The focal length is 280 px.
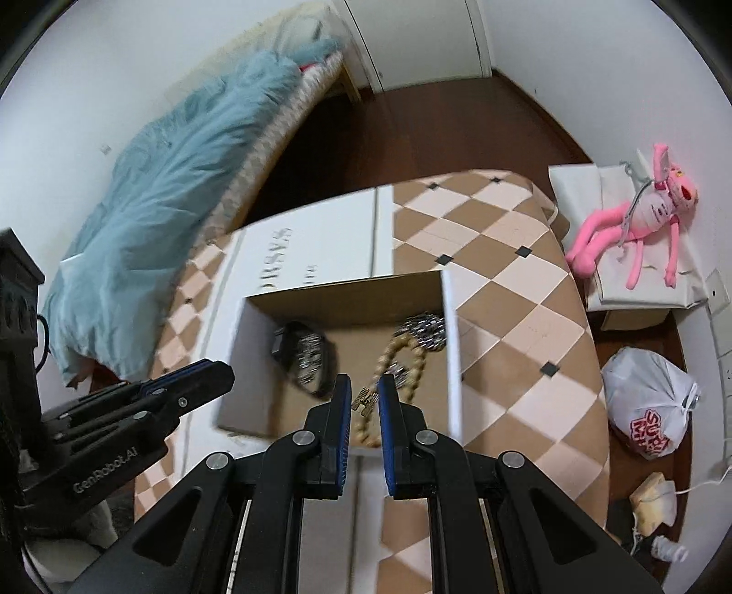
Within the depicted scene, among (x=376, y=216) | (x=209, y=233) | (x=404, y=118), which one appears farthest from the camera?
(x=404, y=118)

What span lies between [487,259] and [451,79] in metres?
2.125

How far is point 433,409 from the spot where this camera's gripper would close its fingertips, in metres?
0.101

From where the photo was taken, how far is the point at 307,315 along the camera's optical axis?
252 millimetres

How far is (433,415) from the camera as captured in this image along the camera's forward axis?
20.3cm

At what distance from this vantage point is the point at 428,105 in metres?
1.317

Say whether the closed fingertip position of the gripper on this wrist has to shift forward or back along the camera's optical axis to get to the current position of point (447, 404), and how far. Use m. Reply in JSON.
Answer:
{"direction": "forward", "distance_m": 0.074}

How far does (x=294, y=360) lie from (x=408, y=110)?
5.450 ft

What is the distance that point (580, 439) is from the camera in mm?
149

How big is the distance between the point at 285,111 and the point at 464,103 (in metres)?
1.092

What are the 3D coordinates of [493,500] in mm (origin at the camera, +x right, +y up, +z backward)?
(35, -50, -57)

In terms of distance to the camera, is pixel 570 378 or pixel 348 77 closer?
pixel 570 378

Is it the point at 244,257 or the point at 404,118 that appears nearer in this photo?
the point at 244,257

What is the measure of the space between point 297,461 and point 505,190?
0.339 meters

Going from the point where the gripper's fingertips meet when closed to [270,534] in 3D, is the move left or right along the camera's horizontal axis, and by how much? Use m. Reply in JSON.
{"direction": "left", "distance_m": 0.021}

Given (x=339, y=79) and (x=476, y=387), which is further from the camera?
(x=339, y=79)

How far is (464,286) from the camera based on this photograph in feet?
0.811

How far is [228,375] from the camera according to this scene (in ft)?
0.454

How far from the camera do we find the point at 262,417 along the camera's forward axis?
0.778 ft

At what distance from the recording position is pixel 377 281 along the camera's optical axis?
0.655ft

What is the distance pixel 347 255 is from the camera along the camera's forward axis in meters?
0.313

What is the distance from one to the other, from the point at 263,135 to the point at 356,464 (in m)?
0.829

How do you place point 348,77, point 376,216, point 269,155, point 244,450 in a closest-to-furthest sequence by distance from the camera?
1. point 244,450
2. point 376,216
3. point 269,155
4. point 348,77

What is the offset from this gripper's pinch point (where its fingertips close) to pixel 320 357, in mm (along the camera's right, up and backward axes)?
(-39, -5, -115)

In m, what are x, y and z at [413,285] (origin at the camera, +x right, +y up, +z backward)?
(0.036, 0.018, -0.200)

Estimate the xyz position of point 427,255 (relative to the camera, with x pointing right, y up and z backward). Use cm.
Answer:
(6.4, 5.6, -27.7)

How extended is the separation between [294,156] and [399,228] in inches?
57.39
